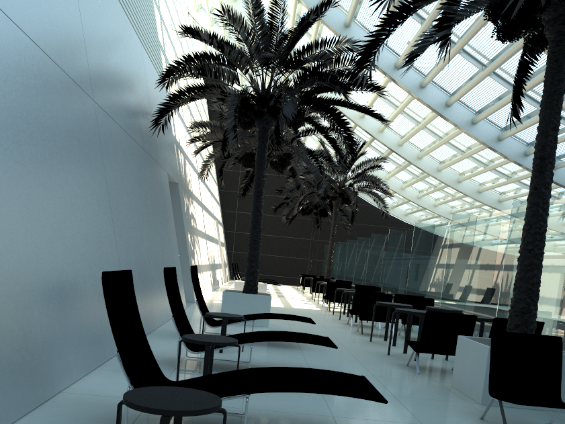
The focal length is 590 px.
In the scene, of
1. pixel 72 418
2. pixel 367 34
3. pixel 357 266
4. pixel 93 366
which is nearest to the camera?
pixel 72 418

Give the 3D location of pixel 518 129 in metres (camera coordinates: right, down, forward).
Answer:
(6.65, -2.25, 17.54)

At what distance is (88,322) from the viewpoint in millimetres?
6132

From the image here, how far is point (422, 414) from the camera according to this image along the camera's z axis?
17.8ft

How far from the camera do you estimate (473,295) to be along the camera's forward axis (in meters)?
11.6

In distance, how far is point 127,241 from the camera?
28.8ft

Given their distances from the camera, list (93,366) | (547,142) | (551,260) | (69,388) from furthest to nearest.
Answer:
(551,260) → (547,142) → (93,366) → (69,388)

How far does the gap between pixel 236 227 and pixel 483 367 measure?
31.2 meters

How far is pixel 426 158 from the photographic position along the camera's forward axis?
983 inches

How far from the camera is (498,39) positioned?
763 cm

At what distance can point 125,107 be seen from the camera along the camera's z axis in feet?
33.9

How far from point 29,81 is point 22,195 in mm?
1286

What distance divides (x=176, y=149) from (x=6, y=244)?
12808mm

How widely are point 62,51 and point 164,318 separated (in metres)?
5.34

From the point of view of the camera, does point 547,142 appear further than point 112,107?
No

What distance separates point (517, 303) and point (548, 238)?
2593mm

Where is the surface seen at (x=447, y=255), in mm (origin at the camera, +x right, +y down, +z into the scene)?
(3346, 871, 12012)

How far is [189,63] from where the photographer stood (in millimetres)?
12515

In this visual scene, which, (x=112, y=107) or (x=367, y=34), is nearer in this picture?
(x=112, y=107)

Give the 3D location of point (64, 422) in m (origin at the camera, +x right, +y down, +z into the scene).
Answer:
(-1.62, 1.53, 4.09)

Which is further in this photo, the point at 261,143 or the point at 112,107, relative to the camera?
the point at 261,143

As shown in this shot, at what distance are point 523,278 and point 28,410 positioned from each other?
5416mm

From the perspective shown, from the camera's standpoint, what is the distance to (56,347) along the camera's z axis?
5.06 m
